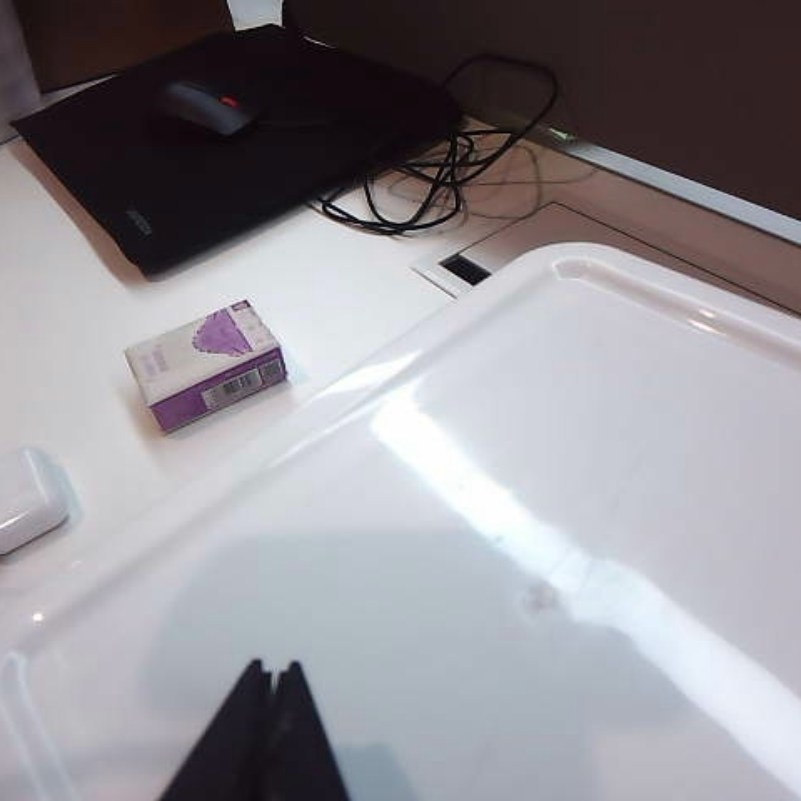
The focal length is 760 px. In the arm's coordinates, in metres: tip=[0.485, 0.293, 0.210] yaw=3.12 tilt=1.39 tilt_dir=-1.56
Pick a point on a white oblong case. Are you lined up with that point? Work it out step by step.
White oblong case: at (19, 501)
Spot straight below the gripper: below the image
Error right in the image ≈ -0.178 m
Error up in the image ≈ 0.185 m
Image right, in the arm's axes = (cos(yaw), sin(yaw)) = (cos(3.12), sin(3.12)) = (-1.000, 0.022)
Image up, in the arm's axes = (-sin(yaw), cos(yaw)) = (-0.022, -1.000)
Move = error right × image right + error up × image up = -0.178 × (-1.000, 0.022) + 0.185 × (-0.022, -1.000) = (0.174, -0.189) m
Goal = tip + move = (0.485, 0.293) + (0.174, -0.189) = (0.659, 0.104) m
Distance to move = √(0.174² + (-0.189)²) = 0.257 m
Lined up (within 0.02 m)? 0.257 ≥ 0.02, so no
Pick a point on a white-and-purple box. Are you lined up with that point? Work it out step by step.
White-and-purple box: at (207, 364)
Spot straight below the gripper: below the image
Error right in the image ≈ -0.095 m
Error up in the image ≈ 0.260 m
Image right, in the arm's axes = (cos(yaw), sin(yaw)) = (cos(3.12), sin(3.12)) = (-1.000, 0.022)
Image up, in the arm's axes = (-sin(yaw), cos(yaw)) = (-0.022, -1.000)
Move = error right × image right + error up × image up = -0.095 × (-1.000, 0.022) + 0.260 × (-0.022, -1.000) = (0.089, -0.262) m
Goal = tip + move = (0.485, 0.293) + (0.089, -0.262) = (0.574, 0.031) m
Distance to move = √(0.089² + (-0.262)²) = 0.277 m
Lined up (within 0.02 m)? 0.277 ≥ 0.02, so no
